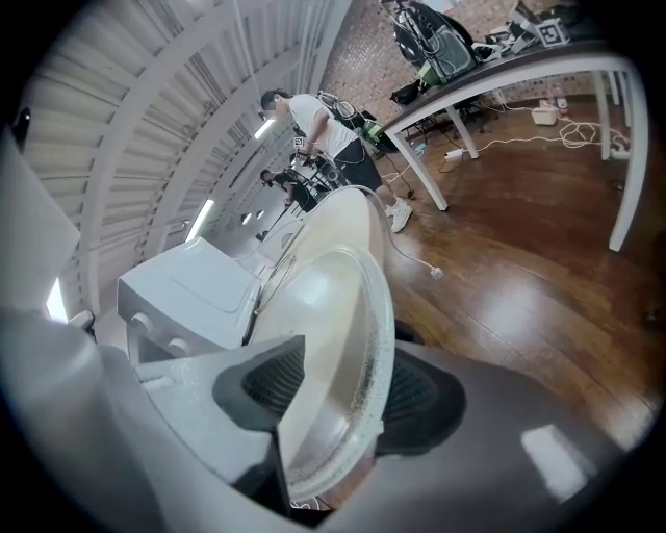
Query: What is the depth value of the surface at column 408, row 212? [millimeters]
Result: 1205
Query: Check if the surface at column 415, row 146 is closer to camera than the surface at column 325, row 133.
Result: Nope.
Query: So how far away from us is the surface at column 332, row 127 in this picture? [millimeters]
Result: 826
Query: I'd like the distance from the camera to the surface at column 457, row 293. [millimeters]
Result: 623
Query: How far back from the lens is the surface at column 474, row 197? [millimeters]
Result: 785
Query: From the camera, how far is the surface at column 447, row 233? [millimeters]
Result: 836
